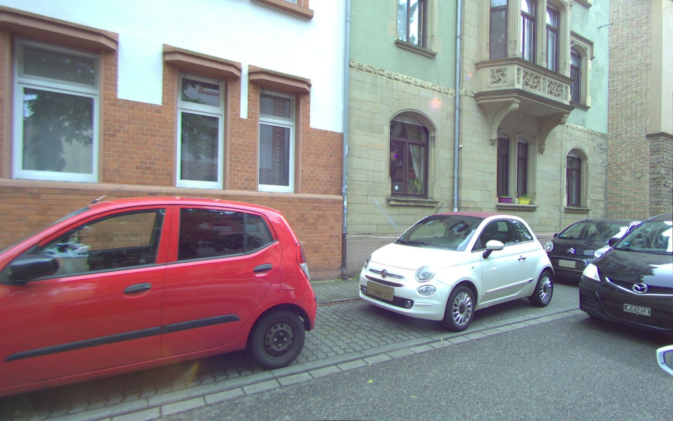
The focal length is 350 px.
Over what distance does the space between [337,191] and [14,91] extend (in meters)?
5.39

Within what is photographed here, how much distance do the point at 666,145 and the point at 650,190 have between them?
8.17 ft

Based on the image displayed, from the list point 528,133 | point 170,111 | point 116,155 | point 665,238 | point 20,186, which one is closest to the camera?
point 20,186

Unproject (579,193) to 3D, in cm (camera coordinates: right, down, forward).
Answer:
(910, -72, 1304)

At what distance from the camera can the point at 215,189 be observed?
19.8ft

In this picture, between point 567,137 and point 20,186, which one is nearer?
point 20,186

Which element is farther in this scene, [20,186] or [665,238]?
[665,238]

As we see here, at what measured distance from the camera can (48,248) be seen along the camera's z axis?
2671 mm

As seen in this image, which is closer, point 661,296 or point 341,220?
point 661,296

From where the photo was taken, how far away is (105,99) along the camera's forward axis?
17.4ft

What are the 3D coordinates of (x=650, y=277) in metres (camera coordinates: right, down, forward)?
(3.88, 0.77, 4.30)

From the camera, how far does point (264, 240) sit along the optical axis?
3392mm

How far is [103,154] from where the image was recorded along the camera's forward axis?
5.30m

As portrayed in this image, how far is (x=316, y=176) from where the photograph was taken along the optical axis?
7.20 metres

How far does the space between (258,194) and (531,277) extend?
15.9 feet

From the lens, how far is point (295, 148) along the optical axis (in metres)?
6.95

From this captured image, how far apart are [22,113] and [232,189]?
3248 millimetres

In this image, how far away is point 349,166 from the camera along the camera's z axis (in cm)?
755

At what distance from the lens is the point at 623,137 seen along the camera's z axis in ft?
57.8

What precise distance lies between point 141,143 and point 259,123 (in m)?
2.28

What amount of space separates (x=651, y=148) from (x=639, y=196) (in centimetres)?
225

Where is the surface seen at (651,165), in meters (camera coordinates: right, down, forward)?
(15.10, -2.19, 16.69)

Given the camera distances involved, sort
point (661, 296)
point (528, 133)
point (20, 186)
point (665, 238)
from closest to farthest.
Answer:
point (661, 296) → point (20, 186) → point (665, 238) → point (528, 133)
